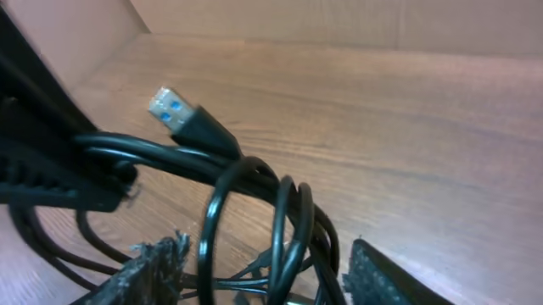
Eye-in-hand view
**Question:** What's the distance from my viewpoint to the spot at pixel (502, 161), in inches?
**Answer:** ~13.7 in

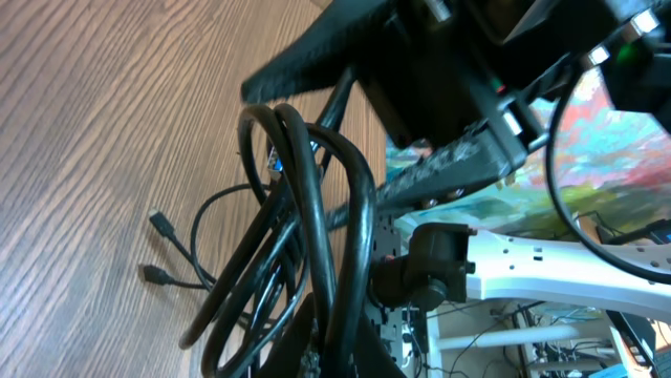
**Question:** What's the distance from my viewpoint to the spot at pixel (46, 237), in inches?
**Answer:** ~11.6 in

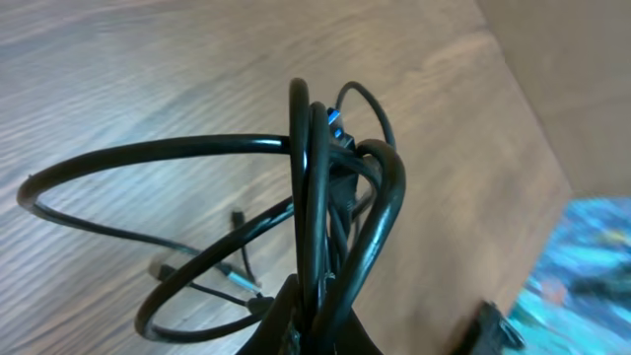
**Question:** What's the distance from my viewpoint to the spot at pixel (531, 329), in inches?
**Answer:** ~42.1 in

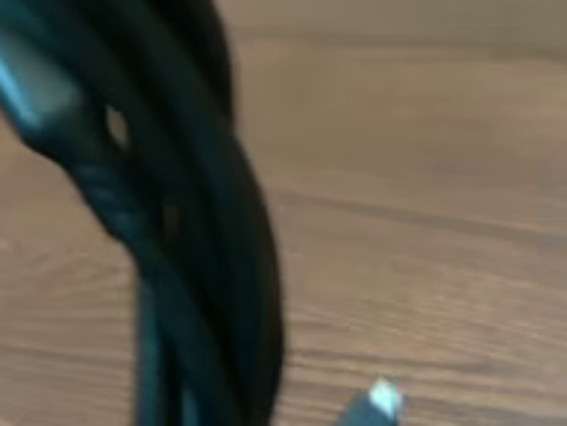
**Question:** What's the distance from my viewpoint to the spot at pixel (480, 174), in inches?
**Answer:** ~23.2 in

